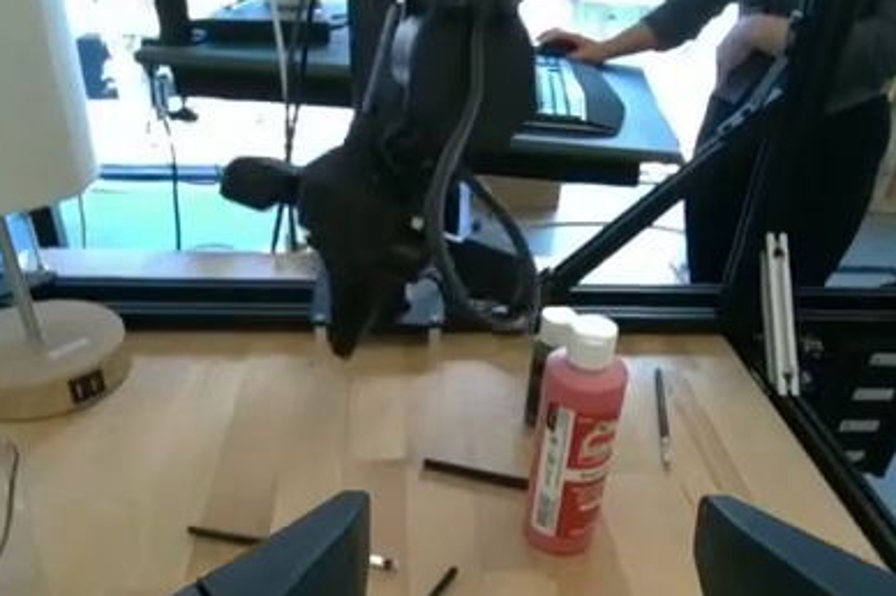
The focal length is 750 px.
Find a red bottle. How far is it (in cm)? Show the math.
Position in the image: (585, 380)
Endpoints: (538, 427), (613, 442)
Size in the image = sqrt((613 - 538)**2 + (442 - 427)**2) = 76 px
Physical size ~ 4.6 cm
Depth = focal length * physical size / size in the image = 750 * 4.6 / 76 = 45.4 cm
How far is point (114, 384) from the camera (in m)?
0.62
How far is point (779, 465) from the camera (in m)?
0.60
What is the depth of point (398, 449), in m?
0.59
